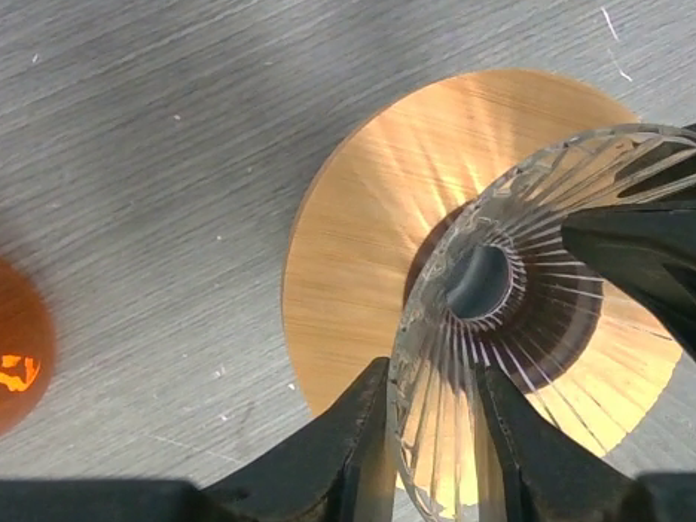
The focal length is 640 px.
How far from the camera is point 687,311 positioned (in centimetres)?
13.1

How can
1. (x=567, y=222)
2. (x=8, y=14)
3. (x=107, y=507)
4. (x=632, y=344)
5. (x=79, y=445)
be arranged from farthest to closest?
(x=79, y=445) → (x=8, y=14) → (x=632, y=344) → (x=567, y=222) → (x=107, y=507)

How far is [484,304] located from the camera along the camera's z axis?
0.611 feet

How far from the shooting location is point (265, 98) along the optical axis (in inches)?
11.34

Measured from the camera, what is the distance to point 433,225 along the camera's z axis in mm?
169

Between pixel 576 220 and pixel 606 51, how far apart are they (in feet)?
0.658

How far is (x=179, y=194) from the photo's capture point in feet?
0.952

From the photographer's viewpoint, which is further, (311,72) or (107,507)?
(311,72)

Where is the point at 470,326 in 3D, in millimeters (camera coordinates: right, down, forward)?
(36, 19, 185)

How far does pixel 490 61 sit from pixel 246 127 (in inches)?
4.54

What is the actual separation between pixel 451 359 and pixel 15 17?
216 millimetres

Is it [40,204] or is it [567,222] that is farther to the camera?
[40,204]

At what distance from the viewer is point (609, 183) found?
0.144m

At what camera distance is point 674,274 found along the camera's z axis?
0.393 feet

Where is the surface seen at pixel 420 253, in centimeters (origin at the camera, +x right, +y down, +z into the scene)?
(2.0, -0.2, 17.1)

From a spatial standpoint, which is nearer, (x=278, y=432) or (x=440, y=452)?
(x=440, y=452)

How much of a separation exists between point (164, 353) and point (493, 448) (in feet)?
0.773

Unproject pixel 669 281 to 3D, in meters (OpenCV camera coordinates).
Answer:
(0.066, 0.004, 0.123)

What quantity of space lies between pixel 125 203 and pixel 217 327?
2.61 inches

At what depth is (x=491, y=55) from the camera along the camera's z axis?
0.299m

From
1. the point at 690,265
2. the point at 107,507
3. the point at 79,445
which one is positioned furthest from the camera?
the point at 79,445

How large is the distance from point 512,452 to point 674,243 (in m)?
0.053

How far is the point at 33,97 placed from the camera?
0.275 metres
